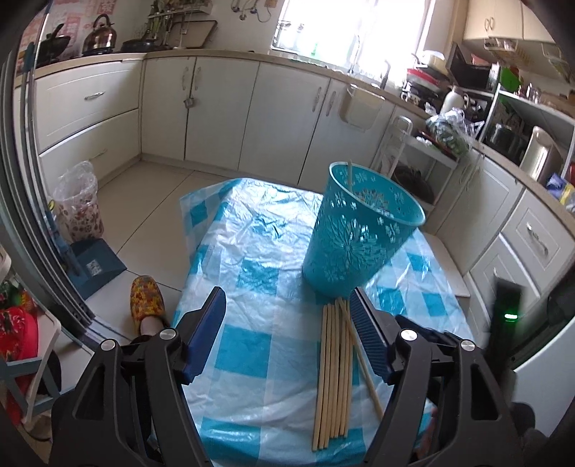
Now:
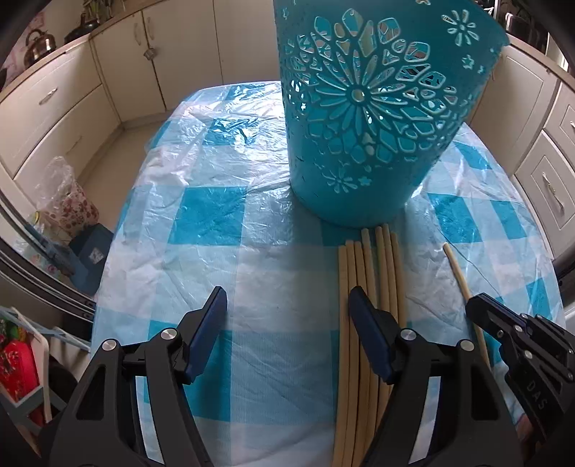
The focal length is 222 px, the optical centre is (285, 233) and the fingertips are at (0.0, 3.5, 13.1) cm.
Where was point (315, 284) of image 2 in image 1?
[311, 320]
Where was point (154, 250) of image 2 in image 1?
[227, 288]
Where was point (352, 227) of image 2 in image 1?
[331, 297]
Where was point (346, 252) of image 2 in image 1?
[327, 309]
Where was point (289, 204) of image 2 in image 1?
[300, 281]
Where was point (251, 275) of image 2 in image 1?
[281, 311]
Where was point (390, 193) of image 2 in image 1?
[352, 285]
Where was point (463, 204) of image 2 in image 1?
[399, 294]
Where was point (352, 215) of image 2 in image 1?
[332, 291]
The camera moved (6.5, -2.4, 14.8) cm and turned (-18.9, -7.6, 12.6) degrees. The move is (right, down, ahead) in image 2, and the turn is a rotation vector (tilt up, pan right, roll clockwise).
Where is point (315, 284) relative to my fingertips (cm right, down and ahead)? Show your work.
In image 1: (311, 320)
Lens distortion: too large to triangulate
Depth ≈ 13.4 cm
Right of the camera = (x − centre x) × depth ÷ focal length = (315 − 285) × 13.4 ÷ 222 = 1.8 cm
Down from the camera = (y − centre y) × depth ÷ focal length = (284 − 233) × 13.4 ÷ 222 = 3.1 cm
Offset = (right, down, depth) − fingertips = (1.8, 3.1, 13.4) − (0.0, 3.5, 13.1) = (1.8, -0.4, 0.3) cm
Between the fingers? yes
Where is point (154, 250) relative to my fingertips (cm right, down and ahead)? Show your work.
In image 1: (227, 288)
Lens distortion: too large to triangulate
Depth ≈ 14.0 cm
Right of the camera ≈ -9.5 cm
Down from the camera ≈ 1.2 cm
Offset = (right, down, depth) − fingertips = (-9.5, 1.2, 14.0) − (0.0, 3.5, 13.1) = (-9.5, -2.3, 0.9) cm
Between the fingers? no
